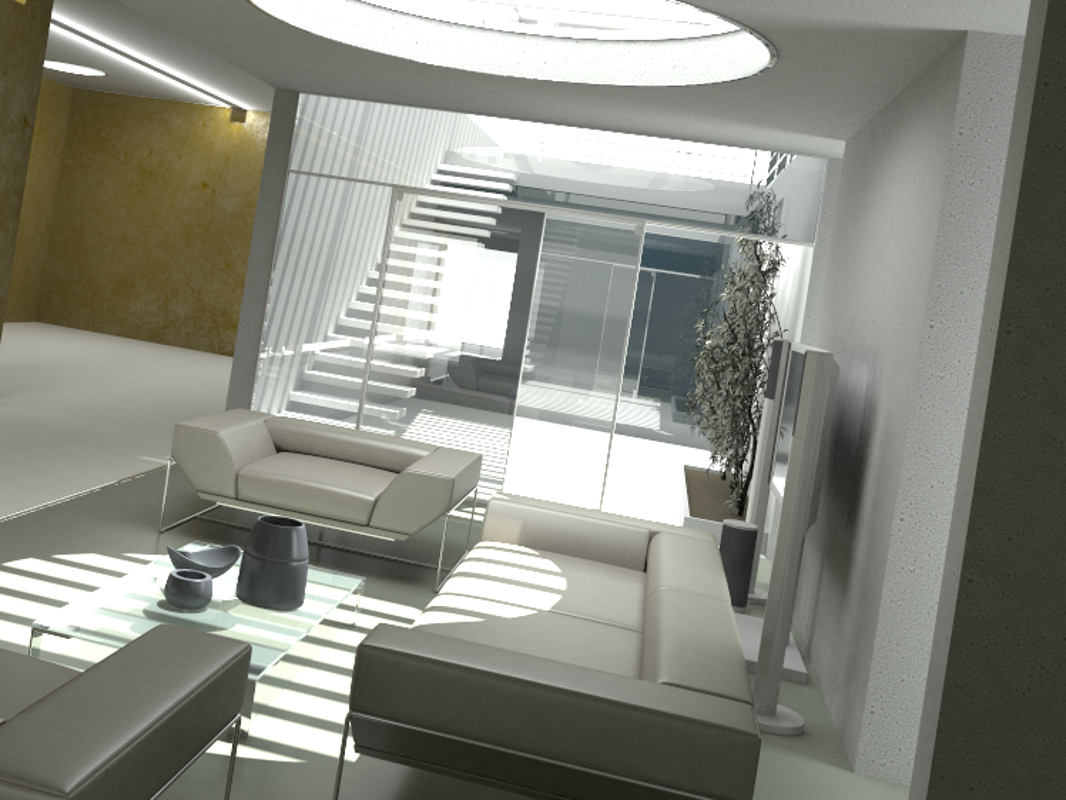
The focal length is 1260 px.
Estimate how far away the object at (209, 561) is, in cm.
503.2
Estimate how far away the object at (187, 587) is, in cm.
463.6
